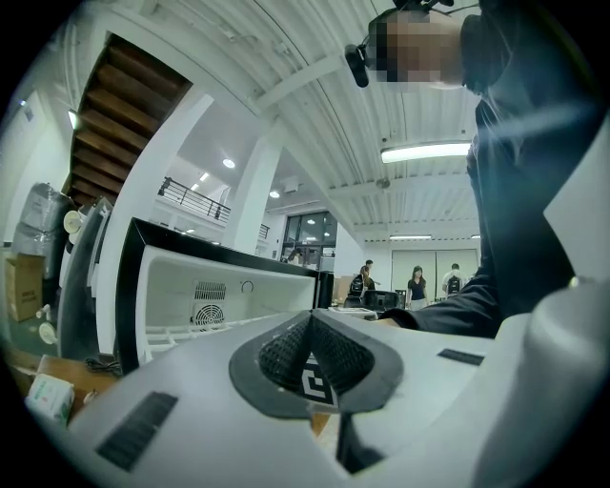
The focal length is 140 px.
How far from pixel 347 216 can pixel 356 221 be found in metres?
0.56

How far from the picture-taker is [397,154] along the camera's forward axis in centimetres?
131.0

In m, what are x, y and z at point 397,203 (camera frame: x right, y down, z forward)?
(1.970, -0.833, 2.771)

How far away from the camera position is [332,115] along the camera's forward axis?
132.8 centimetres

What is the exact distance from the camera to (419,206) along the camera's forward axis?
264.8cm

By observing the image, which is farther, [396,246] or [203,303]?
[396,246]

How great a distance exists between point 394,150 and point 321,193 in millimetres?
1427

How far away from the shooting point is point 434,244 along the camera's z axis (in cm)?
363.8

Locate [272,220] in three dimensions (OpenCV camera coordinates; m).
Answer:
(-1.270, -0.773, 5.130)

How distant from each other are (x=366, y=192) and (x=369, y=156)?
0.69 meters

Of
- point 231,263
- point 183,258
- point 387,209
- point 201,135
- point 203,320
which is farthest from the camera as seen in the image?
point 387,209

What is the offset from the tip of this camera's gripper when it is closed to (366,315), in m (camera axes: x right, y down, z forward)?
(0.076, 0.052, 0.073)

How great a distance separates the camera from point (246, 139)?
7.245ft

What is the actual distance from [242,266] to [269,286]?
0.897 feet

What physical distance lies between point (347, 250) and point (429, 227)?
2.48m

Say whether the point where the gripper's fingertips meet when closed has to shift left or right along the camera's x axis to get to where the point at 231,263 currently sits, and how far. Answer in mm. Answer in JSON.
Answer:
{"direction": "left", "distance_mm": 118}

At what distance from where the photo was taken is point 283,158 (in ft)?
5.96

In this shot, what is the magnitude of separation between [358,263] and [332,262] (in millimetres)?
863

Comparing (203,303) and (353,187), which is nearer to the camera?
(203,303)

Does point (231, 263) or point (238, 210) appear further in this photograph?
point (238, 210)

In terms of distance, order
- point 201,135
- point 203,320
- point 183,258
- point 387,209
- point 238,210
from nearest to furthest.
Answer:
point 183,258
point 203,320
point 238,210
point 201,135
point 387,209

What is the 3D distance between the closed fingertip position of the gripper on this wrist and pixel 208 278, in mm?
359

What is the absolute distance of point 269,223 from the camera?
509.5cm

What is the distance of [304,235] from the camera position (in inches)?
188.59

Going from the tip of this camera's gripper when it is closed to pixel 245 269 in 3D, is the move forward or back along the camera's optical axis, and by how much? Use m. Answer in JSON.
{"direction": "forward", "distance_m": 0.105}

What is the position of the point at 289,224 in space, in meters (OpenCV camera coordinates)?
(-0.640, -0.629, 5.147)

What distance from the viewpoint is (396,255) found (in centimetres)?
419.8
